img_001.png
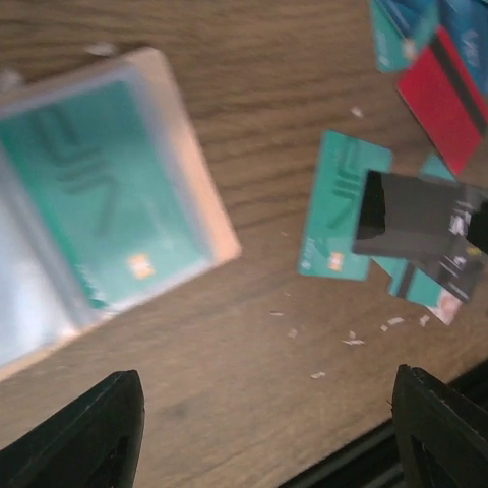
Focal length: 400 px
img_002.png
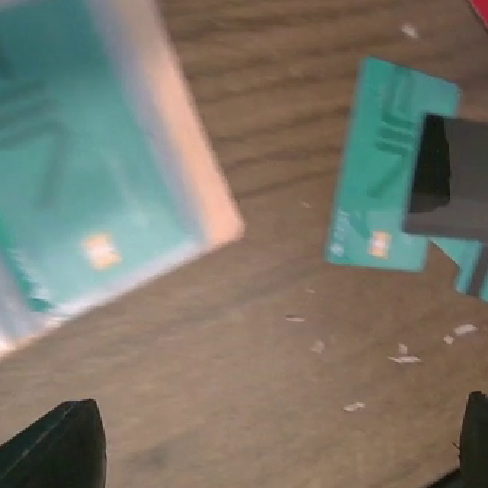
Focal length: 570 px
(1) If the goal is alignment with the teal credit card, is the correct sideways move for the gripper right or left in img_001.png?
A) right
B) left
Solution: A) right
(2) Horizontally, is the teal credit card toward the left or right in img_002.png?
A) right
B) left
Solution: A) right
